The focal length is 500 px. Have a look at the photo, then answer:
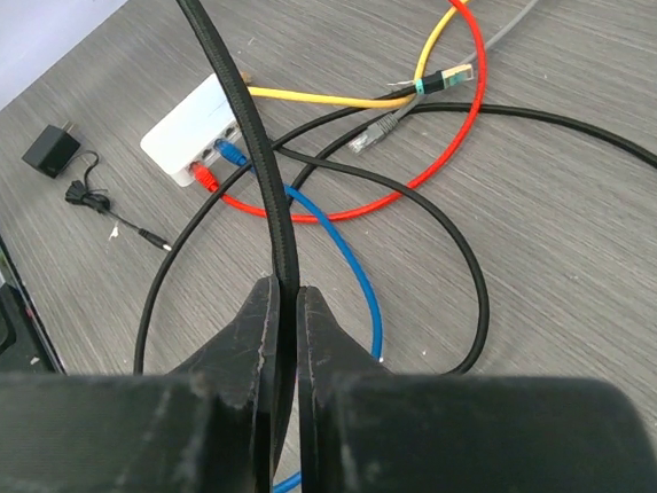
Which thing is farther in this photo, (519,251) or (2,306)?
(2,306)

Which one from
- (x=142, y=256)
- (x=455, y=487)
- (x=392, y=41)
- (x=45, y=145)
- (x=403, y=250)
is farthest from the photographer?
(x=45, y=145)

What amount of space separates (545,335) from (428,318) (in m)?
0.07

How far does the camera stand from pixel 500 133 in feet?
1.24

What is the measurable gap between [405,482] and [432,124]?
395 millimetres

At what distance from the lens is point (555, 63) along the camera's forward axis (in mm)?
393

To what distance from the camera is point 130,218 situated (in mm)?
455

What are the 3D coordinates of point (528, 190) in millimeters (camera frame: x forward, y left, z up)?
(351, -138, 39)

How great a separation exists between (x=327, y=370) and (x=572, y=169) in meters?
0.33

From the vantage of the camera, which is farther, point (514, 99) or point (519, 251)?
point (514, 99)

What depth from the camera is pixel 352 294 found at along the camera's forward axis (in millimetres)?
355

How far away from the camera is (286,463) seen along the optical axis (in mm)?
315

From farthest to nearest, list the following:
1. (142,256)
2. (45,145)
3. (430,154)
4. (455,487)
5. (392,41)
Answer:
(45,145), (392,41), (142,256), (430,154), (455,487)

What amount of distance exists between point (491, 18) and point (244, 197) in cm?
26.5

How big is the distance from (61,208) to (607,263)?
48.2cm

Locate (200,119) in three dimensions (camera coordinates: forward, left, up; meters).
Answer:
(0.454, 0.120, 0.118)

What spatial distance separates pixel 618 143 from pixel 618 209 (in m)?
0.05

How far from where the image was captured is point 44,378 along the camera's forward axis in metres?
0.03

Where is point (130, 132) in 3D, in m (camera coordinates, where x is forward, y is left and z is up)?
(0.513, 0.212, 0.122)

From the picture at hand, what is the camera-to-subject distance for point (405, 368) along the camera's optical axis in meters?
0.32

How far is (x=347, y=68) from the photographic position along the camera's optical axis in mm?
459

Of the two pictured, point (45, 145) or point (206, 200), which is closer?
point (206, 200)

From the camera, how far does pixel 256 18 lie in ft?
1.76
